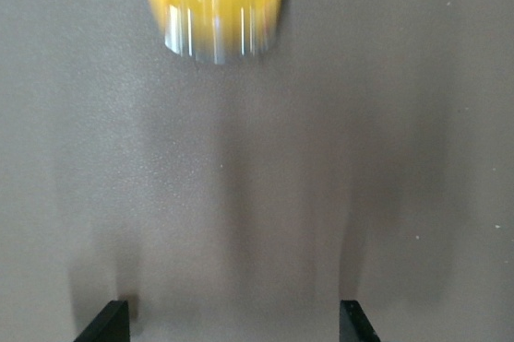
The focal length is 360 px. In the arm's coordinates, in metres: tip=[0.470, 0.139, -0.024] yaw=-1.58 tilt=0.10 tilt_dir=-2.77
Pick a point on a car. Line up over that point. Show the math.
Car: at (213, 2)
Going straight down, the gripper lands at: (235, 306)
Gap right in the image ≈ -0.003 m
Gap up in the image ≈ 0.128 m
Image right, in the arm's axes = (cos(yaw), sin(yaw)) = (cos(-1.58), sin(-1.58)) = (-0.009, -1.000)
Image up, in the arm's axes = (-sin(yaw), cos(yaw)) = (1.000, -0.009)
Move = gap right * image right + gap up * image up = -0.003 * (-0.009, -1.000) + 0.128 * (1.000, -0.009) = (0.128, 0.002) m
New position = tip + move = (0.470, 0.139) + (0.128, 0.002) = (0.598, 0.141) m
Distance to move = sqrt(0.128^2 + 0.002^2) = 0.128 m
Lined up before the move (within 0.02 m)? 0.128 >= 0.02, so no
